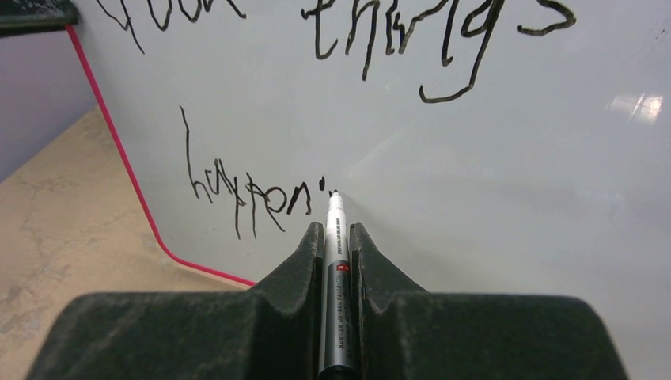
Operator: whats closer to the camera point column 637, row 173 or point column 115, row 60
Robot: point column 637, row 173
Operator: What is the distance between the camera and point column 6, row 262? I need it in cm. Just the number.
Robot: 37.5
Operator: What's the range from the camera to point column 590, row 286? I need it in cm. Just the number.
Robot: 18.0
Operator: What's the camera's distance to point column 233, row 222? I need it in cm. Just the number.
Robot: 26.5
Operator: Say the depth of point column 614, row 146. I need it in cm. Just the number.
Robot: 14.3
